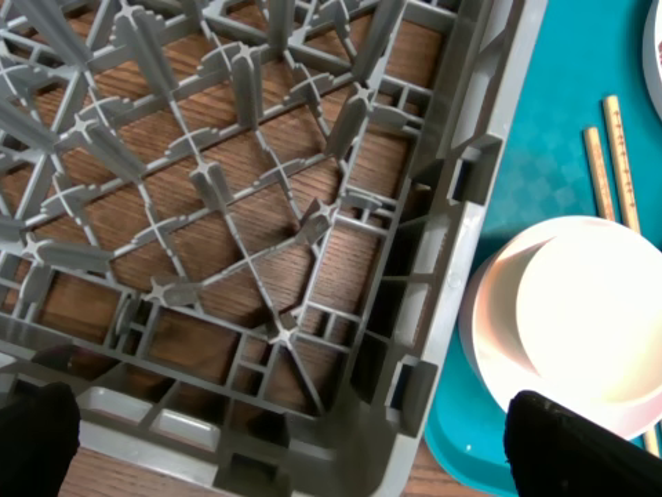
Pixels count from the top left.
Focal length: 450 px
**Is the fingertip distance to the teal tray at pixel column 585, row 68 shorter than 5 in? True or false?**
False

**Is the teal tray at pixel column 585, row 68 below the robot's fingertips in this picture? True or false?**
False

